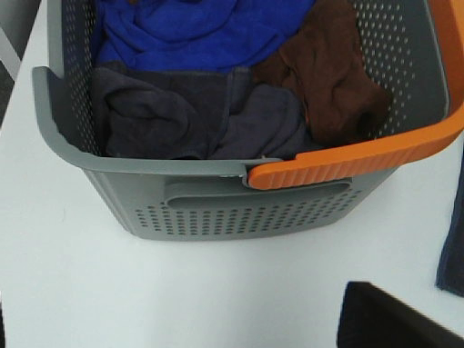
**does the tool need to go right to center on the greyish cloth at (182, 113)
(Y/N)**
Y

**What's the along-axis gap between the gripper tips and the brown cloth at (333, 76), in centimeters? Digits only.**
30.7

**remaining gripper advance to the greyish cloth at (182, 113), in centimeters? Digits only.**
30.0

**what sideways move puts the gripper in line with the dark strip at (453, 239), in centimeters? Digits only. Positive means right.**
+26.1

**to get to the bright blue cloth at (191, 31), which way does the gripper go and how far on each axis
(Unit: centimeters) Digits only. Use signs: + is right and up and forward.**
[+2.7, +6.9, +39.3]

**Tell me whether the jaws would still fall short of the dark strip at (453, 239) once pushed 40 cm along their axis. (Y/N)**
N

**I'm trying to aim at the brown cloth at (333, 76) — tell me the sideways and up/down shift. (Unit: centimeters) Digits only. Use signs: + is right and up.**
[+14.7, +3.1]

